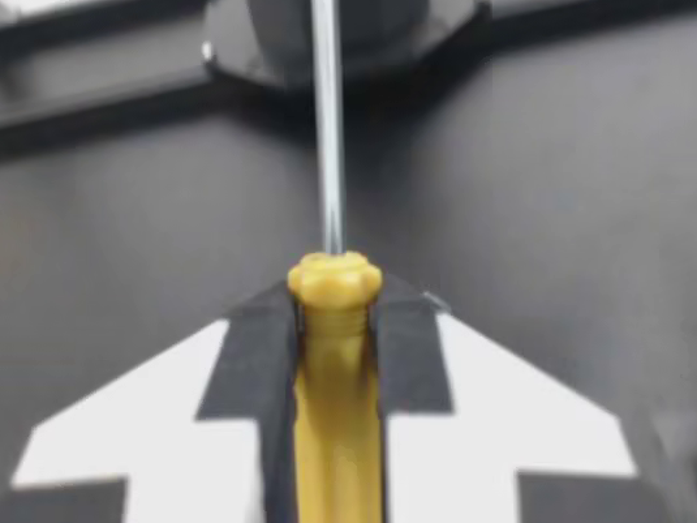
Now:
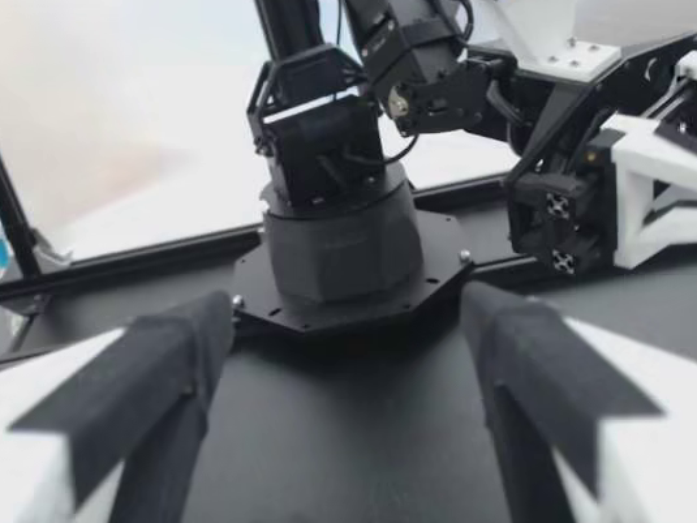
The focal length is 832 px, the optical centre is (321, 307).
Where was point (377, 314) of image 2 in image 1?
[374, 66]
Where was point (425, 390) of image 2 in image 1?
[430, 155]
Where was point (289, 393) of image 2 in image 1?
[272, 160]
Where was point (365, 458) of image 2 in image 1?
[359, 233]
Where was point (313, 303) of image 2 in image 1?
[298, 54]
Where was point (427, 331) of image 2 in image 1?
[434, 87]
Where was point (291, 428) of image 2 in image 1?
[273, 200]
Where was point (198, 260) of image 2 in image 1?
[166, 10]
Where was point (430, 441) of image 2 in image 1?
[435, 213]
